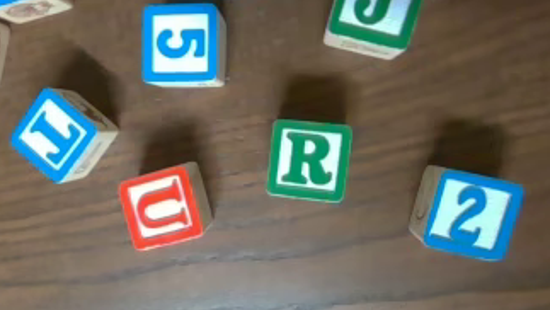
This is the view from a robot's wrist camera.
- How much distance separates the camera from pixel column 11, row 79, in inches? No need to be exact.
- 10 inches
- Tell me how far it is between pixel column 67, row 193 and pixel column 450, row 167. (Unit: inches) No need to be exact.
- 7 inches
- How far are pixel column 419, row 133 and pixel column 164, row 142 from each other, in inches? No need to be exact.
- 4 inches
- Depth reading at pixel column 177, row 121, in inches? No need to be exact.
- 10 inches
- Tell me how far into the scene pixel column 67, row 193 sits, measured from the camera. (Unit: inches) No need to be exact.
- 10 inches
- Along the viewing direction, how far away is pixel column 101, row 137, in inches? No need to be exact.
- 9 inches
